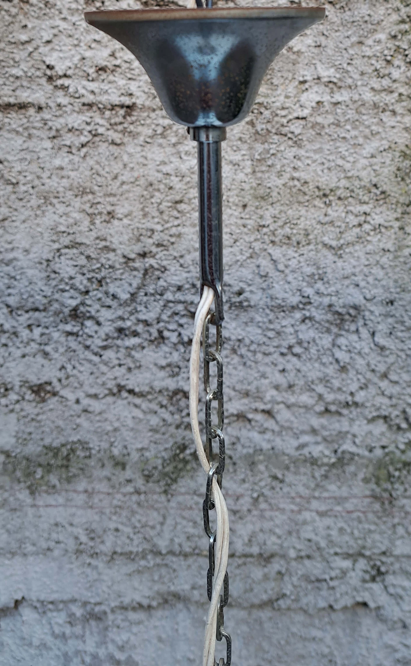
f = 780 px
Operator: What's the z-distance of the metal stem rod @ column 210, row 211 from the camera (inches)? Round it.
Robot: 15 inches.
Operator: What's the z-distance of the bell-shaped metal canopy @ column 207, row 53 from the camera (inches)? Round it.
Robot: 13 inches.
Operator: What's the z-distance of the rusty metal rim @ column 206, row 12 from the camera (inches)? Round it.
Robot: 13 inches.
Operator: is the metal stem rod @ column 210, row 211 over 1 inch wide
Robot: No.
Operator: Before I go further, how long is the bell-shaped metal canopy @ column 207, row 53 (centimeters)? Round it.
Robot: 10 centimeters.
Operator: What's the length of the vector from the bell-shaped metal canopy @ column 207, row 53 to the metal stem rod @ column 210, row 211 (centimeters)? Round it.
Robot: 7 centimeters.
